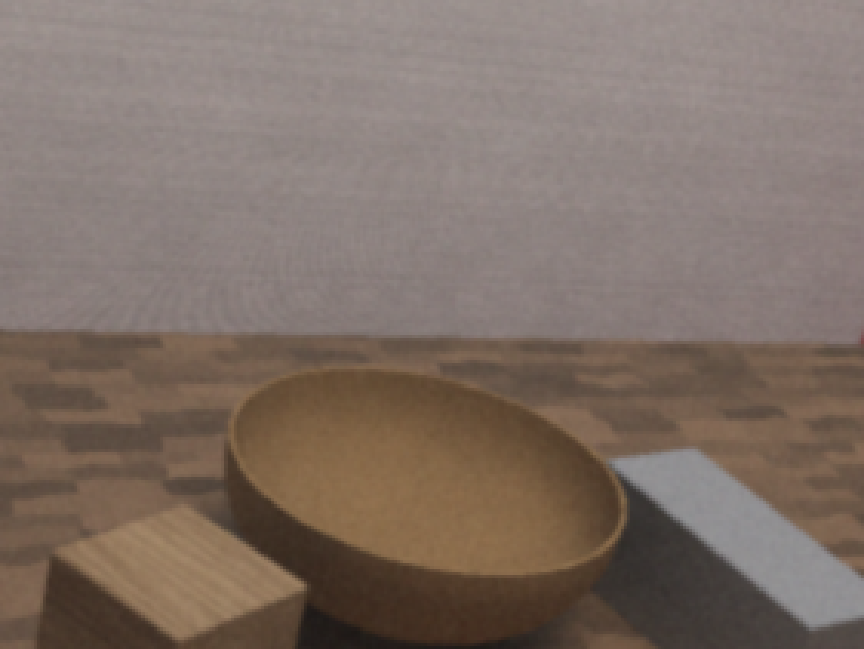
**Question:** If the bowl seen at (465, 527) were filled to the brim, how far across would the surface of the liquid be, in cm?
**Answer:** 12.6

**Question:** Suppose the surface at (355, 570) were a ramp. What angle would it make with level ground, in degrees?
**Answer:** 85

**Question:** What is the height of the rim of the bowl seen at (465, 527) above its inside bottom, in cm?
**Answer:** 4.7

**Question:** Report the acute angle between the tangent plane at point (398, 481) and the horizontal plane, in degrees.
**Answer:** 40

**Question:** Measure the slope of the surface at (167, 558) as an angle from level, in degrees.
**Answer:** 0

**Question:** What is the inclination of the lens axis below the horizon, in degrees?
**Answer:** 24

